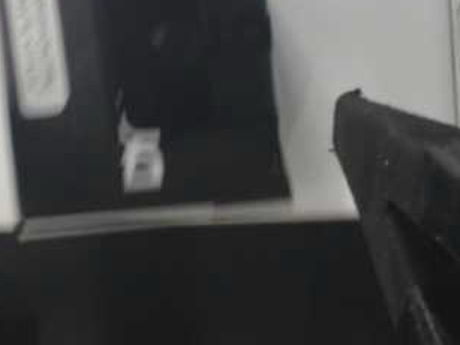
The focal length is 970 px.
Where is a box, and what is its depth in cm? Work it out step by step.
Position in the image: (135, 20)
Edges: (6, 71), (269, 44)
Apparent span = √((269 − 6)² + (71 − 44)²) = 264 px
True span ≈ 4.6 cm
Distance = focal length × true span / apparent span = 970 × 4.6 / 264 = 16.9 cm
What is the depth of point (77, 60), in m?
0.169
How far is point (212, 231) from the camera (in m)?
0.229
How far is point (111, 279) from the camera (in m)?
0.231
